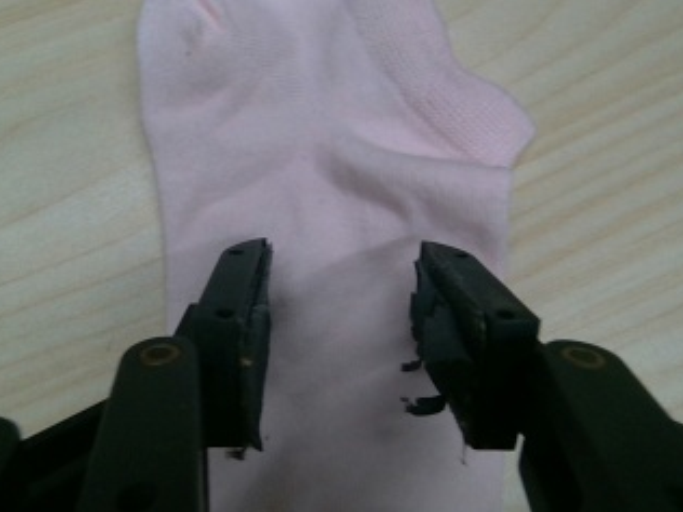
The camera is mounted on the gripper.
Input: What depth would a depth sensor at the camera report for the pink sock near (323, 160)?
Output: 114 mm
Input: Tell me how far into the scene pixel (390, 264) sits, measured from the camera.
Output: 116 mm
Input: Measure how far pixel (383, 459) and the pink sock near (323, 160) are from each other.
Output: 71 mm
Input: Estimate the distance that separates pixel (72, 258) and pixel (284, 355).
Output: 55 mm
